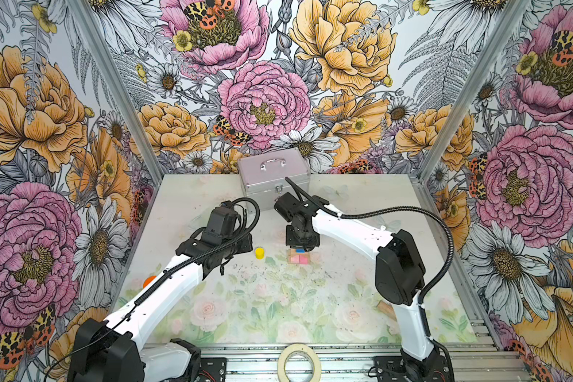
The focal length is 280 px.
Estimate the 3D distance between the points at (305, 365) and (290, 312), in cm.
14.7
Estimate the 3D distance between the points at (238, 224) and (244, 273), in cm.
33.4
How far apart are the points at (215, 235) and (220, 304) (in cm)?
35.1
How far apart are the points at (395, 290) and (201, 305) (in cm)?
59.8
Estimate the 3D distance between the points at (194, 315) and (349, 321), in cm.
47.6
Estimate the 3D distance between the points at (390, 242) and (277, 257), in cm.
50.1
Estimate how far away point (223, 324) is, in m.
0.84
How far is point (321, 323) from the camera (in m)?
0.85
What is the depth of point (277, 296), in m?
0.89
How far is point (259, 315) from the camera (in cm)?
85.3
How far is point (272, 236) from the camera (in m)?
1.04
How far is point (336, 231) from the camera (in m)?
0.62
